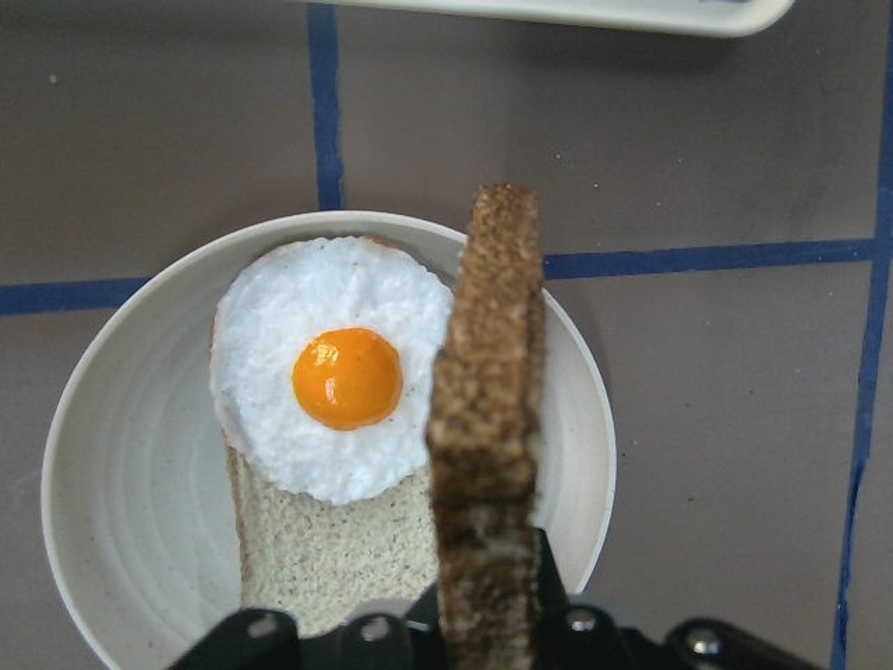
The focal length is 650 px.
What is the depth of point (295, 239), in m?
0.215
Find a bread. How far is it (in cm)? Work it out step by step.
Pixel: (489, 366)
Opposite edges: (427, 426), (537, 428)
Size in the image = √((537 - 427)² + (428 - 426)²) = 110 px
Real size ≈ 1.5 cm
Depth = focal length · real size / size in the image = 650 · 1.5 / 110 = 8.9 cm
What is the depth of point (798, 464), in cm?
30.4
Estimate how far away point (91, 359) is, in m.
0.198
